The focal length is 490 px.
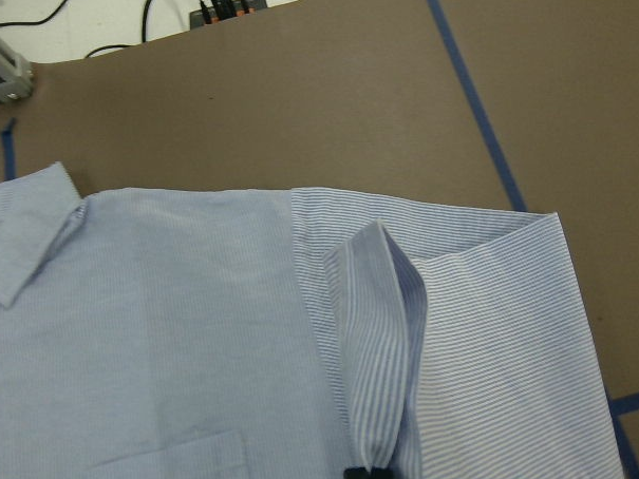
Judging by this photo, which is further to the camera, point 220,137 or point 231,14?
point 231,14

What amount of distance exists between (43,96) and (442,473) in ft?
1.470

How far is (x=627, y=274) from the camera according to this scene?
13.52 inches

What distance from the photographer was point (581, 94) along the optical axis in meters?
0.392

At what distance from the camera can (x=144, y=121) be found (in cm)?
42.9

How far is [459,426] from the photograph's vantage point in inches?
11.94

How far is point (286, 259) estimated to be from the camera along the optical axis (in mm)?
375

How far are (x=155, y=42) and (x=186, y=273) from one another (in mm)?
228

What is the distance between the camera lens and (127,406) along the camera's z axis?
0.350 m

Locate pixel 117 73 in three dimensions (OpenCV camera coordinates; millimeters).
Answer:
(-185, -152, 448)

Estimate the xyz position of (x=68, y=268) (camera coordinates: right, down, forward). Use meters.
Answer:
(-0.200, 0.023, 0.392)

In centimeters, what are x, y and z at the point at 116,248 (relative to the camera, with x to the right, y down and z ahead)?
(-16.2, 0.7, 39.3)

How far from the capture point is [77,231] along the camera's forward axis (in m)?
0.401

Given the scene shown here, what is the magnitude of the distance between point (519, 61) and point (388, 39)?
11.3 centimetres

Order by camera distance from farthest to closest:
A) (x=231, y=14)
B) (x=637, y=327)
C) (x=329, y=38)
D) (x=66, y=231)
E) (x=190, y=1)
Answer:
(x=190, y=1), (x=231, y=14), (x=329, y=38), (x=66, y=231), (x=637, y=327)

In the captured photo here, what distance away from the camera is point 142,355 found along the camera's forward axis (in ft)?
1.189

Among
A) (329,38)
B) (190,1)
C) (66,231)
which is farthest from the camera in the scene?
(190,1)

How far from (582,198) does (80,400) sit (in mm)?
397

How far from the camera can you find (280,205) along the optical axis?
389 millimetres

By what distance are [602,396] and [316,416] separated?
0.621 ft

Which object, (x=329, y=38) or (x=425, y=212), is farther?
(x=329, y=38)

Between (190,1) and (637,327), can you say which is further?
(190,1)

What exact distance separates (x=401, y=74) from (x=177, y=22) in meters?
0.323
